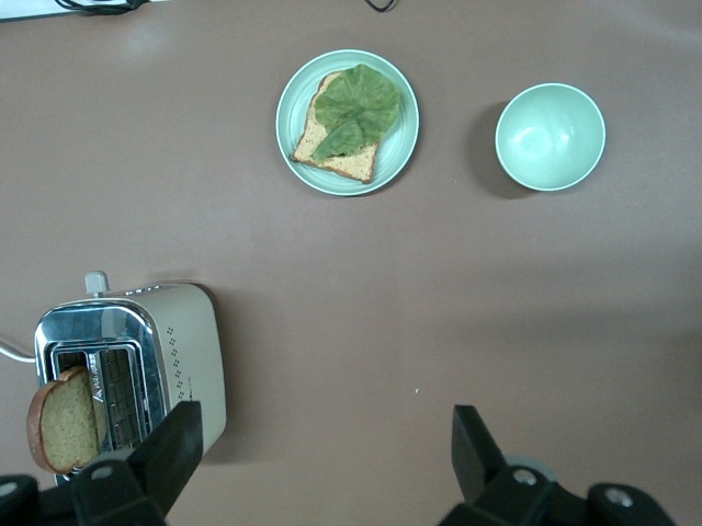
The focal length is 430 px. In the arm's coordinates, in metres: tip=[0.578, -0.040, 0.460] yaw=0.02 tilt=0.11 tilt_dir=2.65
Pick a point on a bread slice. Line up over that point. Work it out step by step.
Bread slice: pixel (61, 433)
Spot straight below the gripper: (377, 298)
Error right in the image ≈ -0.340 m
Error up in the image ≈ -0.125 m
Image right, in the arm's axes = (cos(yaw), sin(yaw)) = (cos(0.02), sin(0.02)) = (1.000, 0.020)
Image up, in the arm's axes = (-sin(yaw), cos(yaw)) = (-0.020, 1.000)
Move = error right * image right + error up * image up = -0.340 * (1.000, 0.020) + (-0.125) * (-0.020, 1.000) = (-0.338, -0.132) m
New position = tip + move = (0.578, -0.040) + (-0.338, -0.132) = (0.240, -0.172) m
Length of the move = sqrt((-0.338)^2 + (-0.132)^2) = 0.363 m
Already lined up (within 0.02 m)? 0.363 >= 0.02, so no
